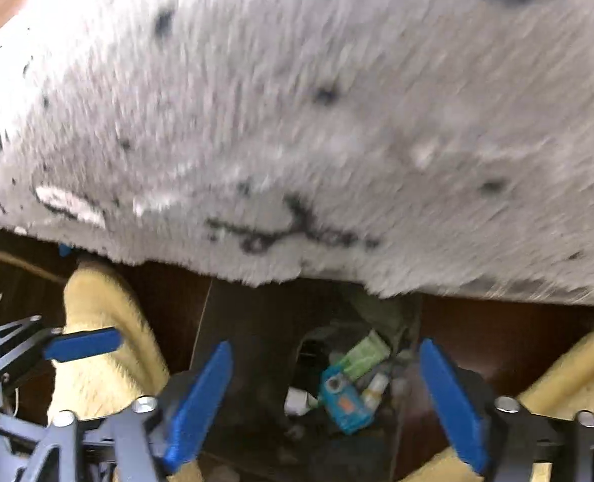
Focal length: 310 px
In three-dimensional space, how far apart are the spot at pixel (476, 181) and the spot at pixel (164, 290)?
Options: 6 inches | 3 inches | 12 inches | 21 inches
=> 21 inches
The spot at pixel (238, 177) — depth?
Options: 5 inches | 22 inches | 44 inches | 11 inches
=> 5 inches
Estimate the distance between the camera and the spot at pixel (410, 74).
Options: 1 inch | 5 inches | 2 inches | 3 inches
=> 3 inches
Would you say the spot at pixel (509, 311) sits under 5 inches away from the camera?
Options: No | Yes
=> No
